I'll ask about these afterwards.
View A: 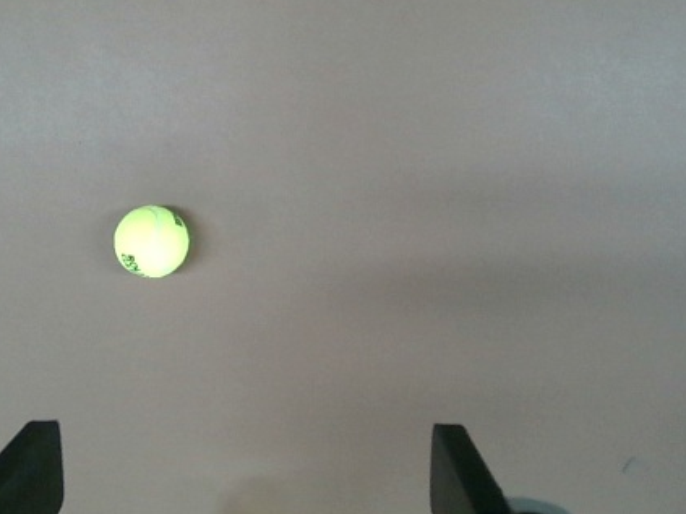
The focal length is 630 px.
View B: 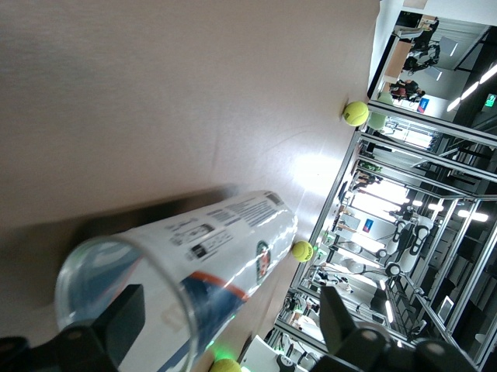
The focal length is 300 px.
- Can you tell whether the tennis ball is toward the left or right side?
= right
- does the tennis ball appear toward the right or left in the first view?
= left
